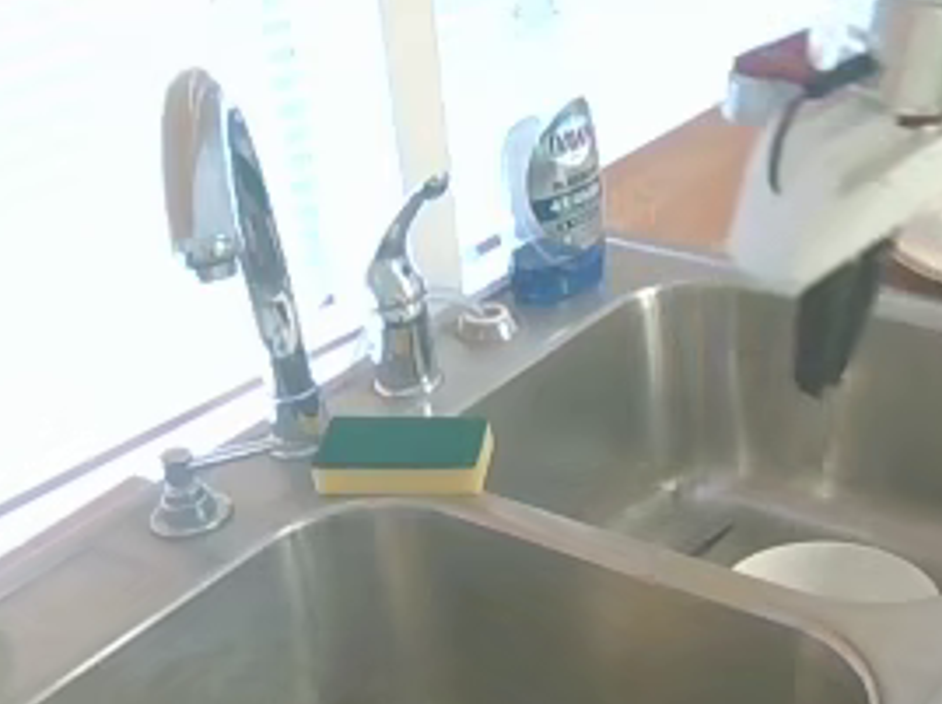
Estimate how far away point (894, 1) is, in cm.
59.6
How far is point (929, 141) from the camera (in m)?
0.682
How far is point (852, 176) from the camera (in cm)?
63.3
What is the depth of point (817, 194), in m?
0.605
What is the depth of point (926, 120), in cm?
64.0
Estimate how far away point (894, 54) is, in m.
0.608
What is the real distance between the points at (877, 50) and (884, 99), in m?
0.022
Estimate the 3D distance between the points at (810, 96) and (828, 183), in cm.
3.9
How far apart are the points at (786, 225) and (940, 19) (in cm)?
10.8
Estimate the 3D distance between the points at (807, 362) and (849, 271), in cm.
6.4
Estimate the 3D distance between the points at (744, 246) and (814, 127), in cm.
6.2
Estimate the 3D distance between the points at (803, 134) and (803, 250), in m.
0.051
